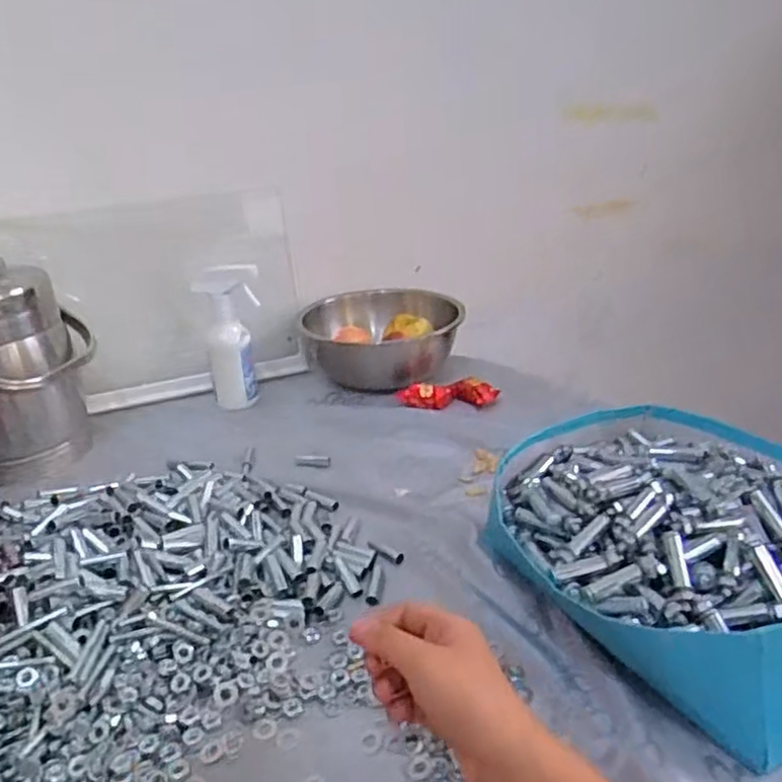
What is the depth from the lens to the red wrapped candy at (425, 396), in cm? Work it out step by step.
Edges: (396, 392), (453, 399)
Real span parallel to the image plane ≈ 7.4 cm
Span in pixels = sqrt((453 - 396)^2 + (399 - 392)^2) = 57 px
Focal length ≈ 700 px
Distance = focal length * real span / span in pixels = 700 * 7.4 / 57 = 90.9 cm
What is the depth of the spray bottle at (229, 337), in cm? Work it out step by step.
Edges: (223, 265), (232, 410)
Real span parallel to the image plane ≈ 19.3 cm
Span in pixels = sqrt((232 - 223)^2 + (410 - 265)^2) = 145 px
Distance = focal length * real span / span in pixels = 700 * 19.3 / 145 = 93.2 cm
